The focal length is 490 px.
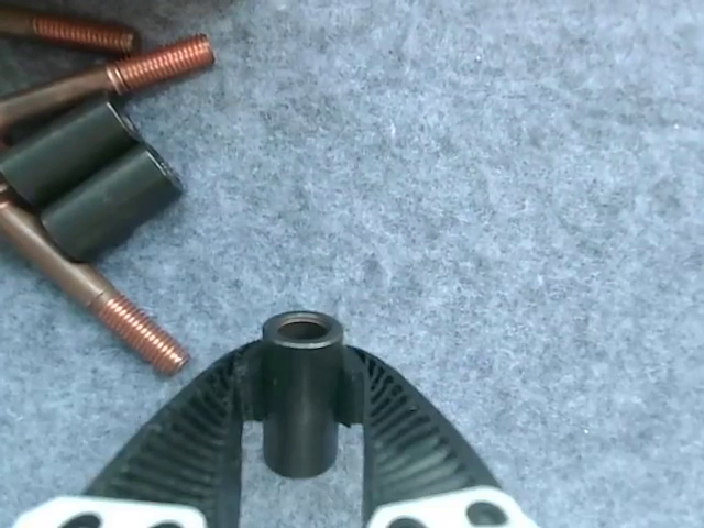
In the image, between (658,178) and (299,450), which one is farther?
(658,178)

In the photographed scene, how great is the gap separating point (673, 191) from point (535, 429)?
0.269 ft

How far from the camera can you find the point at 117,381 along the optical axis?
0.143 meters

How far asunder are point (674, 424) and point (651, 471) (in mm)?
15

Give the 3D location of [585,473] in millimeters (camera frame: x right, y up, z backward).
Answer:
(66, -62, -146)

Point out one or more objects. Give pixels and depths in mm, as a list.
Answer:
- black sleeve (299,344): 107 mm
- bolt (122,314): 136 mm

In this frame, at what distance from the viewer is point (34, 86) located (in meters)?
0.138

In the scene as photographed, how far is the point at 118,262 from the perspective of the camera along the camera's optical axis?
14.6 cm

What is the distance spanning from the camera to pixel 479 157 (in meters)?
0.151

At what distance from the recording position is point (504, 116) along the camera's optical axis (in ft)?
0.496

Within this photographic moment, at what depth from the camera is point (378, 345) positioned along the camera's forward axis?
0.147m

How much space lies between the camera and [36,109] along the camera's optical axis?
13.7 centimetres

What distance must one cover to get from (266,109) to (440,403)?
102mm

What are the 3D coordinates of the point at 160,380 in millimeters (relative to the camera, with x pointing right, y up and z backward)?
(-58, -33, -144)

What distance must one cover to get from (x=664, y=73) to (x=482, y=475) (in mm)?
136

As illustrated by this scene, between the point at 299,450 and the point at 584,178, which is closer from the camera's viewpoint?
the point at 299,450

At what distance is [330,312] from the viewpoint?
14.7cm
